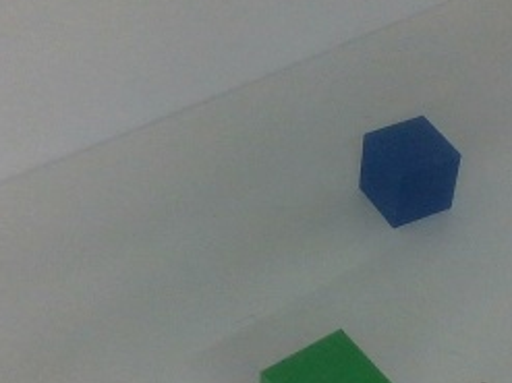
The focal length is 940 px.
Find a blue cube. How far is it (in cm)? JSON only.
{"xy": [409, 156], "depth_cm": 63.7}
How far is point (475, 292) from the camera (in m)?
0.613
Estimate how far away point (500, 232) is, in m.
0.646
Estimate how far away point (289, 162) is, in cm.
69.7
